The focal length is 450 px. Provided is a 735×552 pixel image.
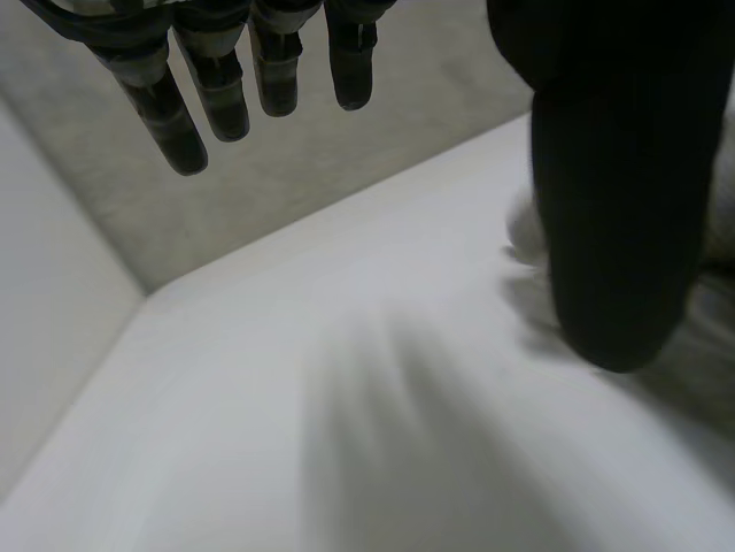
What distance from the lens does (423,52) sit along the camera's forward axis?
2.125 feet

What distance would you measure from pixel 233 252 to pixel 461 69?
44.5cm

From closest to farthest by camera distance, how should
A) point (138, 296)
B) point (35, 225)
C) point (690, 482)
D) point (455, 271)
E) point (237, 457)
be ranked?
point (690, 482) → point (237, 457) → point (455, 271) → point (35, 225) → point (138, 296)

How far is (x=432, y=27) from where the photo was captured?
63.6 cm

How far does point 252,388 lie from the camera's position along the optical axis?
0.344 meters

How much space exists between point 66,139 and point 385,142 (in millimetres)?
457

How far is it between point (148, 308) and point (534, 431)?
23.91 inches

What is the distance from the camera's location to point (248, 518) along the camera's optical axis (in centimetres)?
23.3

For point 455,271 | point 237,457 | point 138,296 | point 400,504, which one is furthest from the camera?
point 138,296

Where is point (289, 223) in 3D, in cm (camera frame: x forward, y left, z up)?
(71.9, 12.5, 9.0)

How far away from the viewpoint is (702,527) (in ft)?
0.485

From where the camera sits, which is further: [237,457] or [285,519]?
[237,457]

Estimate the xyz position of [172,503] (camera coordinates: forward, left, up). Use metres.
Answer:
(0.270, 0.118, -0.135)

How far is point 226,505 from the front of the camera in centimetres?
24.7

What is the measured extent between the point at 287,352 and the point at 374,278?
4.20 inches

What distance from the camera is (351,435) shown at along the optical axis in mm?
253

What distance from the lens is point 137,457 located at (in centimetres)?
33.3

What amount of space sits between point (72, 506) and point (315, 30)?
60.3cm

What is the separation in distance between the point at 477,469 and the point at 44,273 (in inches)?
21.89

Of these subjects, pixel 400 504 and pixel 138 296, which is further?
pixel 138 296

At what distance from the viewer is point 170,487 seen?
0.933ft

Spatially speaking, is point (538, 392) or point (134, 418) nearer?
point (538, 392)

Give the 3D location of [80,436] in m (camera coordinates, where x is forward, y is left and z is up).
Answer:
(0.404, 0.260, -0.142)
